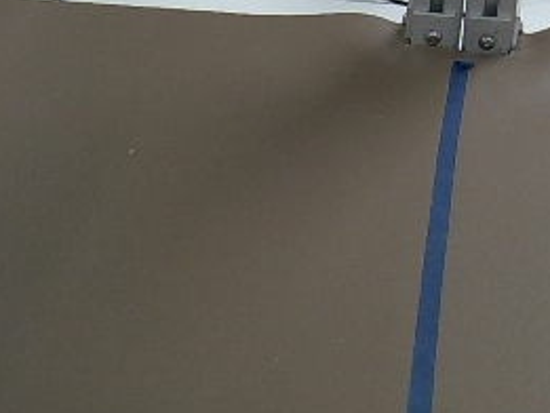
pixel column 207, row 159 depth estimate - 53.1 centimetres
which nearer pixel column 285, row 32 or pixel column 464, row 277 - pixel column 464, row 277
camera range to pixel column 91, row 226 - 49.3 centimetres
